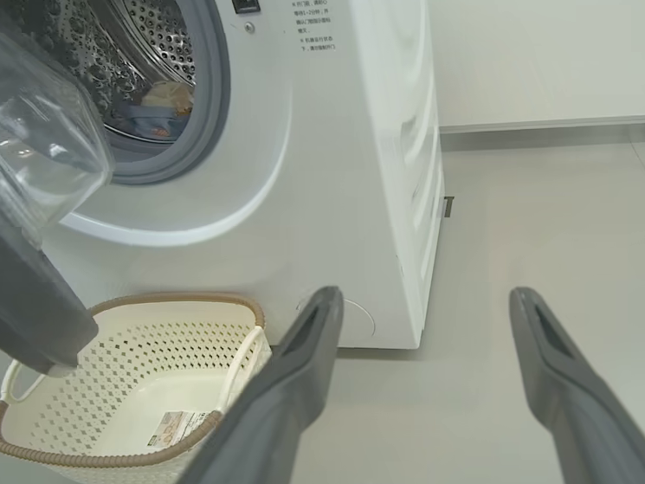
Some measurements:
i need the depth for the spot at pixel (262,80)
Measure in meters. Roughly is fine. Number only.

0.44

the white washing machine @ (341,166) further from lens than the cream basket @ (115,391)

no

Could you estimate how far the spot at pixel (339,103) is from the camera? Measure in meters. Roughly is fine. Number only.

0.41

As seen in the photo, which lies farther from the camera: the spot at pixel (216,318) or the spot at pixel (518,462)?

spot at pixel (216,318)

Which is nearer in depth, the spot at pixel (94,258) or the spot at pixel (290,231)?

spot at pixel (290,231)

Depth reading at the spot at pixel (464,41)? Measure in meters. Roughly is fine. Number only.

0.94

